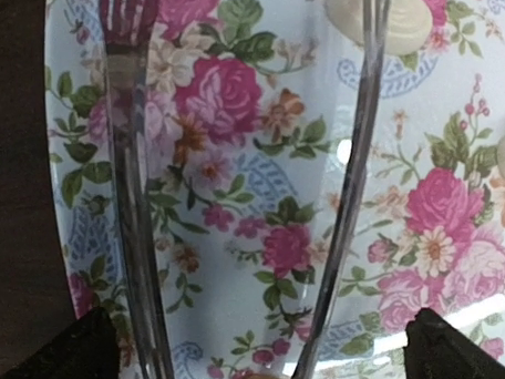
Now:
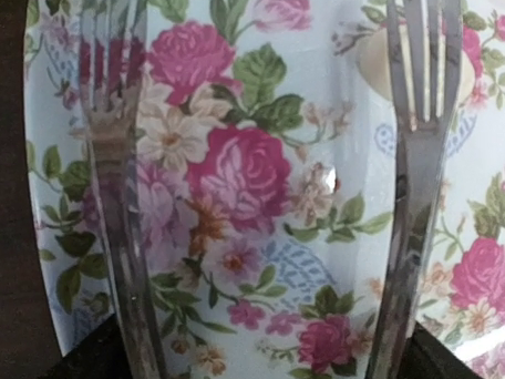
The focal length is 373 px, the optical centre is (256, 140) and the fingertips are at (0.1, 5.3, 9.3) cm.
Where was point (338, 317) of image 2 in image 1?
[298, 226]
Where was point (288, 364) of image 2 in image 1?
[253, 266]
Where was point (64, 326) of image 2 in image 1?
[65, 219]
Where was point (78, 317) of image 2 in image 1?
[77, 213]
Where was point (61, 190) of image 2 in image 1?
[71, 107]
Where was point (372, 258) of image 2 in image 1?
[331, 175]
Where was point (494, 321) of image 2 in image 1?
[450, 251]
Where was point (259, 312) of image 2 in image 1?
[229, 216]
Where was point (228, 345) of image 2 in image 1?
[202, 244]
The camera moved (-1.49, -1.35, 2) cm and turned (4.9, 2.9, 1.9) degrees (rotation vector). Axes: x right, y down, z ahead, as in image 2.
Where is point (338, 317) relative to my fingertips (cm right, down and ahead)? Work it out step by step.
In image 1: (298, 226)
Lens distortion: too large to triangulate
Depth by eye ≈ 9.9 cm
Right of the camera ≈ 2.4 cm
Down from the camera ≈ 5.2 cm
From the fingertips = (right, down, depth) − fingertips = (2.4, 5.2, 9.9) − (0.1, 5.3, 9.3) = (2.3, -0.1, 0.6) cm
If I closed now, would that point be between the fingertips? maybe
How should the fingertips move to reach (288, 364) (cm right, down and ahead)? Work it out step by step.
In image 1: (253, 266)
Lens distortion: too large to triangulate
Depth by eye ≈ 9.6 cm
Right of the camera ≈ 0.9 cm
Down from the camera ≈ 6.5 cm
From the fingertips = (right, down, depth) − fingertips = (0.9, 6.5, 9.6) − (0.1, 5.3, 9.3) = (0.8, 1.2, 0.3) cm
If I closed now, would that point be between the fingertips? maybe
